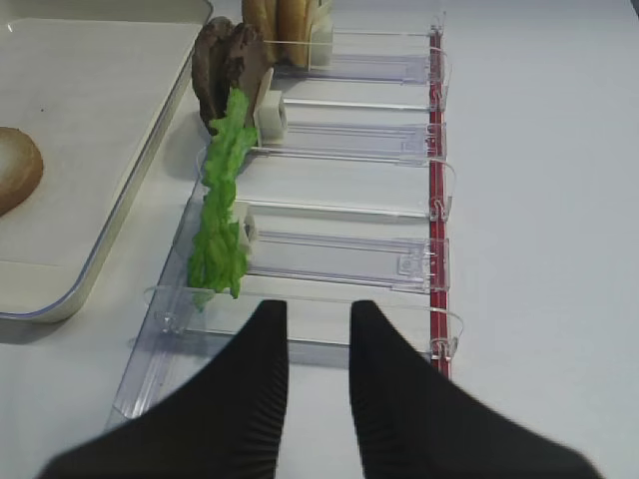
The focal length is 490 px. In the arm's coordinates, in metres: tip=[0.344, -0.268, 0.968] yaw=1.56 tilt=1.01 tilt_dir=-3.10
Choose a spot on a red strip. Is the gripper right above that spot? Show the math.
Red strip: at (437, 227)
Going straight down, the gripper lands at: (344, 459)
Gap right in the picture ≈ 0.070 m
Gap up in the picture ≈ 0.150 m
Picture right, in the arm's axes = (cos(yaw), sin(yaw)) = (cos(1.56), sin(1.56)) = (0.011, 1.000)
Picture up, in the arm's axes = (-sin(yaw), cos(yaw)) = (-1.000, 0.011)
Move = gap right · picture right + gap up · picture up = 0.070 · (0.011, 1.000) + 0.150 · (-1.000, 0.011) = (-0.149, 0.072) m
Target = tip + move = (0.344, -0.268) + (-0.149, 0.072) = (0.195, -0.196) m
Distance to move = √((-0.149)² + 0.072²) = 0.165 m
Lined up (within 0.02 m)? 0.165 ≥ 0.02, so no
